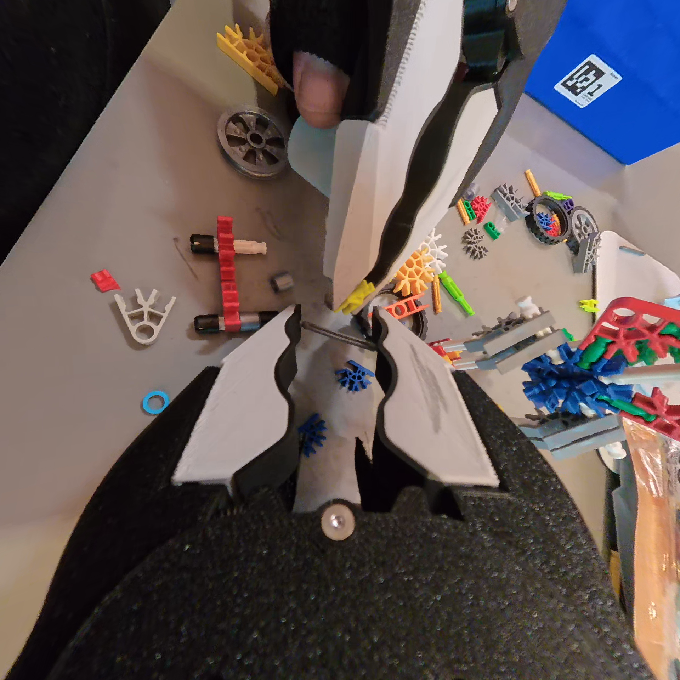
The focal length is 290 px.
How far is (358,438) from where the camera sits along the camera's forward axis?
0.512 feet

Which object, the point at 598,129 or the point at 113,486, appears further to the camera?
the point at 598,129

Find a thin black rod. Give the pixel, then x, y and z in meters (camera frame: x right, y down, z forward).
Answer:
[338,335], at (-0.001, -0.002, 0.148)

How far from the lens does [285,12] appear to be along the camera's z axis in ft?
0.278

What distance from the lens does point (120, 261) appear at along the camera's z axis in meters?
0.126

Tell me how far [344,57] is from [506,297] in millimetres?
190

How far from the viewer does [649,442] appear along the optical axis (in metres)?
0.238

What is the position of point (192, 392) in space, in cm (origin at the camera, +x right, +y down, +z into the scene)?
(-4.3, 1.5, 8.4)

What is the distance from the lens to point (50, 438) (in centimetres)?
10.9

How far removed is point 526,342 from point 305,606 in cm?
12.7

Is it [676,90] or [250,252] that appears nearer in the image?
[250,252]

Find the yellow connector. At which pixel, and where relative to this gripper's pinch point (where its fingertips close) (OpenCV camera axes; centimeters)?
(355,296), offset (0.6, -0.4, -3.1)

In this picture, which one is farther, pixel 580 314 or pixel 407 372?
pixel 580 314

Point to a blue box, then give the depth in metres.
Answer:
(607, 73), 0.237 metres

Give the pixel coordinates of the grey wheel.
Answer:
[254, 143]

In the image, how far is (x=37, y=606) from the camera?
0.333 feet

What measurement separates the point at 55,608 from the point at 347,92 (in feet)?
0.426

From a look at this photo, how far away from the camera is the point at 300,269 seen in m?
0.158

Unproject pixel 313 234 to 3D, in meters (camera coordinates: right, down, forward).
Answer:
(-0.015, -0.060, 0.164)

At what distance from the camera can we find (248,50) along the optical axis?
0.157 metres

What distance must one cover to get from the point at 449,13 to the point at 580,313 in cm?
25.8
